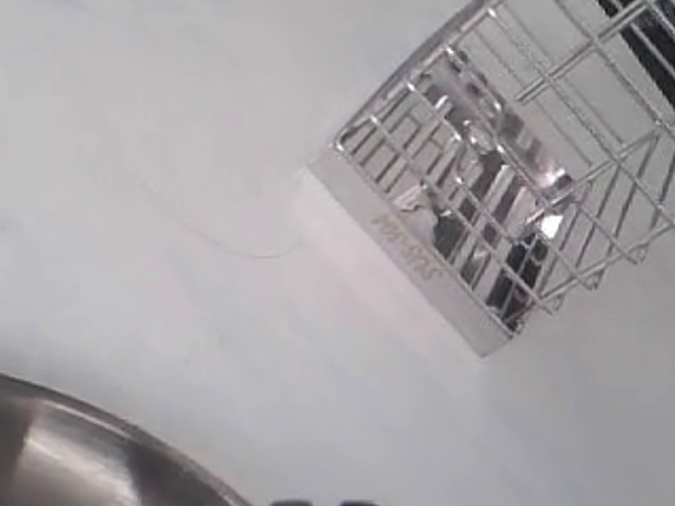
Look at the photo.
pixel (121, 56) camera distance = 34.2 cm
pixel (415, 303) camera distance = 38.6 cm
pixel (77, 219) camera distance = 28.7 cm
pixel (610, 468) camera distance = 41.8 cm
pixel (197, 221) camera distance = 32.3 cm
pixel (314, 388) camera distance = 31.8 cm
